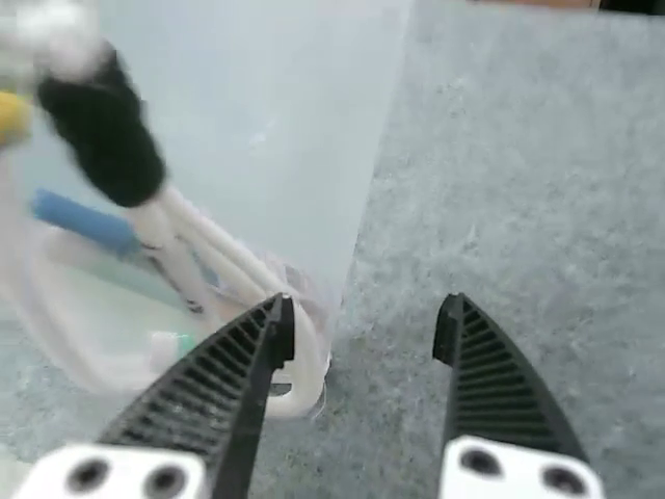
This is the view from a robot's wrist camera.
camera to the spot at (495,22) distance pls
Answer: 43.0 centimetres.
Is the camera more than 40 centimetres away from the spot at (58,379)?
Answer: No.
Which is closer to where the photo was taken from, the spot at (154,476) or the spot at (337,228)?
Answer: The spot at (154,476).
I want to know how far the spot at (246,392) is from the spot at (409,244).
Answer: 22.3 centimetres.
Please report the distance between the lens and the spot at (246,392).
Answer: 10.0 centimetres.
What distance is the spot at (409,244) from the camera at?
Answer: 30.9 centimetres.
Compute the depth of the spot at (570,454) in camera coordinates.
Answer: 7.9 centimetres.
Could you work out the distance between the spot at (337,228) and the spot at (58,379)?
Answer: 20.6 centimetres.
